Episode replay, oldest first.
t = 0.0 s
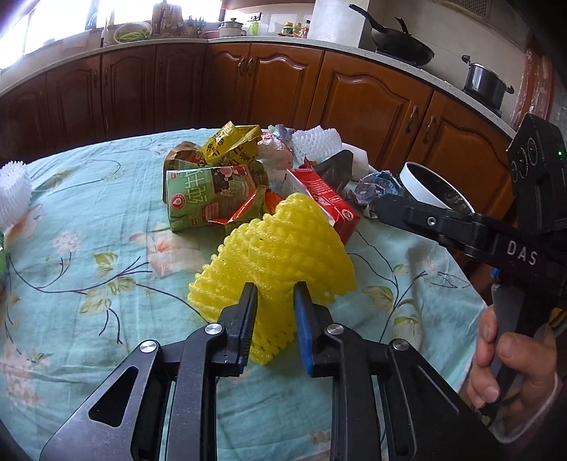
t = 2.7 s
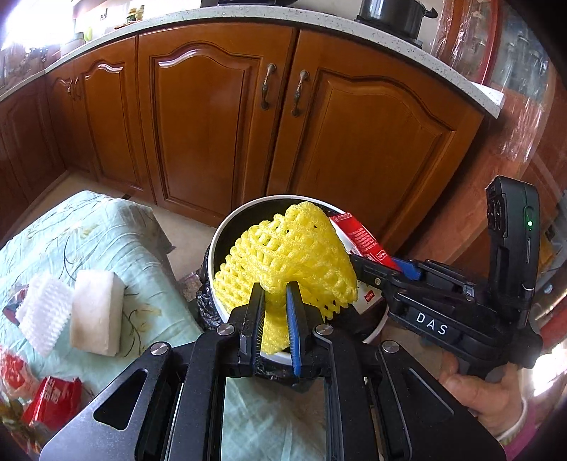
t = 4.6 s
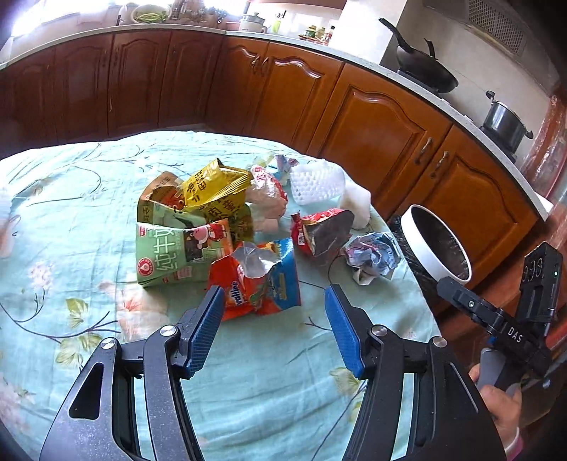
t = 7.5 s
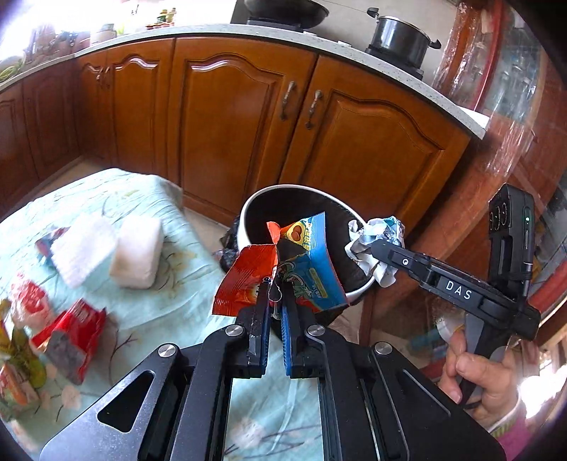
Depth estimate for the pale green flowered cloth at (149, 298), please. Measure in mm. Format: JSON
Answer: {"answer_mm": 194}
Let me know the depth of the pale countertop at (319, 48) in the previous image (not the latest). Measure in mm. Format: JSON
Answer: {"answer_mm": 644}
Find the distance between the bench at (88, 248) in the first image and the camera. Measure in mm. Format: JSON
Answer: {"answer_mm": 151}
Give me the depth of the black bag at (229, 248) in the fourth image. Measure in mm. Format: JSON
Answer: {"answer_mm": 287}
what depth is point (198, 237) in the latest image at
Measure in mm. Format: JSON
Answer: {"answer_mm": 271}
